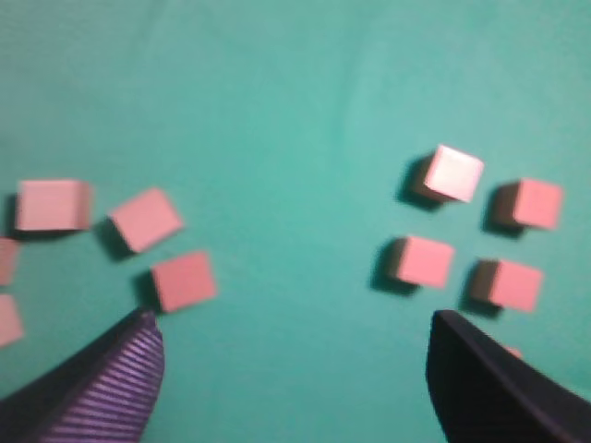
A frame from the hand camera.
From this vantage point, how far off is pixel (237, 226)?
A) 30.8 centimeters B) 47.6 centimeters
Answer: A) 30.8 centimeters
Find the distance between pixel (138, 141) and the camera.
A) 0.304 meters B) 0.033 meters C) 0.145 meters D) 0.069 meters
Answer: A) 0.304 meters
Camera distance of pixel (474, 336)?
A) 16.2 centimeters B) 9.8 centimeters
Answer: B) 9.8 centimeters
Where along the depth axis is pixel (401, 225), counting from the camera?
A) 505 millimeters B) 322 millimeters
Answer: B) 322 millimeters
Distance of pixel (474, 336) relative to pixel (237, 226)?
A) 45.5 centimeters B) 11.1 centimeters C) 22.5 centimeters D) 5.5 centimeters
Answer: C) 22.5 centimeters
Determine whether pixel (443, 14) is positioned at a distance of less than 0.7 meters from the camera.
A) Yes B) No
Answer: A) Yes
